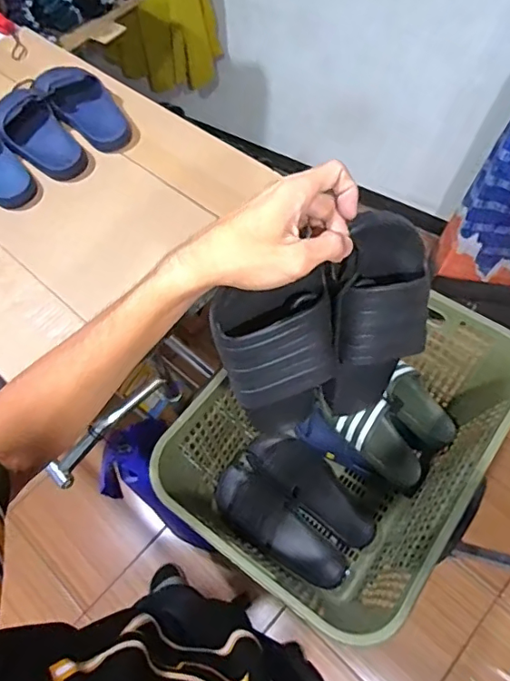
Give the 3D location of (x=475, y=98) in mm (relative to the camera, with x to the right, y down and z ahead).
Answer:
(679, -747, 1610)

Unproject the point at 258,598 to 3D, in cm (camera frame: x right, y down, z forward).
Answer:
(0.9, 73.1, 147.7)

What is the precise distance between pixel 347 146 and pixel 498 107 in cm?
53.8

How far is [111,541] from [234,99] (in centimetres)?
171.5

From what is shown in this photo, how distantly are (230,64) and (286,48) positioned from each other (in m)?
0.264

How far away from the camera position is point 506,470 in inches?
61.86

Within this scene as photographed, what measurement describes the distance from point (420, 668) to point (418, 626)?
9.6 centimetres

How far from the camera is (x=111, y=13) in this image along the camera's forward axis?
4.451ft

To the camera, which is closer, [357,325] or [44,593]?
[357,325]

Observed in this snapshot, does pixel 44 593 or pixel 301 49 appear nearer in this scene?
pixel 44 593

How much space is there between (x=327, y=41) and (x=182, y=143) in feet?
3.815

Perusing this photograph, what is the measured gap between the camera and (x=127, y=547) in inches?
63.18

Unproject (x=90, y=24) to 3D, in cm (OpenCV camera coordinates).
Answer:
(-42.0, -80.6, 132.8)

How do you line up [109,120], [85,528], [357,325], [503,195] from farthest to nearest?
[85,528]
[503,195]
[109,120]
[357,325]

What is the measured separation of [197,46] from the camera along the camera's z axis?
1.948 metres

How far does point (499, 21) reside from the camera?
145.6 cm

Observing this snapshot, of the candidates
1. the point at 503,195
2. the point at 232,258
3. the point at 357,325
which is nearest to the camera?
the point at 232,258

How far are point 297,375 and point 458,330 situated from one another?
0.544m

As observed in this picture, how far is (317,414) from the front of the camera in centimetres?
107.5

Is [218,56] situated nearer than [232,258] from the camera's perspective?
No

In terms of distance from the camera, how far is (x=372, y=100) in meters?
1.819

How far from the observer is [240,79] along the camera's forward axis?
2.066 meters

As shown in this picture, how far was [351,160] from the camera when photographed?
1949 mm
